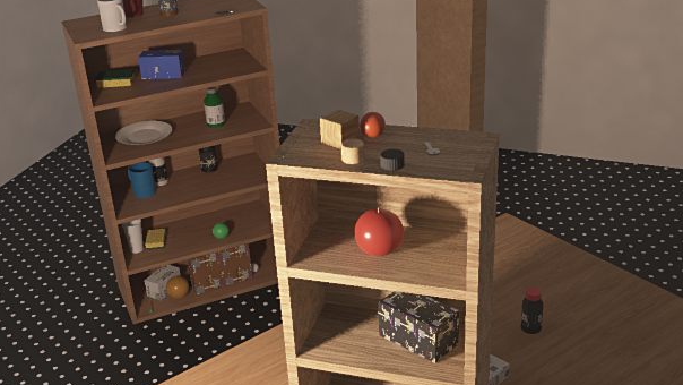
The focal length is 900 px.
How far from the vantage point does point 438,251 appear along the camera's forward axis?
1.450m

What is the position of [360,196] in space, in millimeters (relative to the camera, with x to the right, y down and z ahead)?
(32, 7, 1524)

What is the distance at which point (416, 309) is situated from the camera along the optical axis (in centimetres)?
150.3

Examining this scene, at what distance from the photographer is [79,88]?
282.1cm

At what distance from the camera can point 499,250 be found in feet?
7.060

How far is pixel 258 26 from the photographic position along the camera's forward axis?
9.524 feet

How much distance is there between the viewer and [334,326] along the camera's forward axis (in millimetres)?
1591

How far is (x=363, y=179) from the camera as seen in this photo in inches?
51.59

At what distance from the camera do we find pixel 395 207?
151.4 cm

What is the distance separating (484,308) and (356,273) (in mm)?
218

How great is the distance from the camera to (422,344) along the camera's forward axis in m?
1.492

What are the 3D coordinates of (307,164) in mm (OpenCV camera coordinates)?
(-51, -41, 1339)

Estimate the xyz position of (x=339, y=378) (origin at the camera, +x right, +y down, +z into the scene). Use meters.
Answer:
(-0.003, 0.362, 1.737)
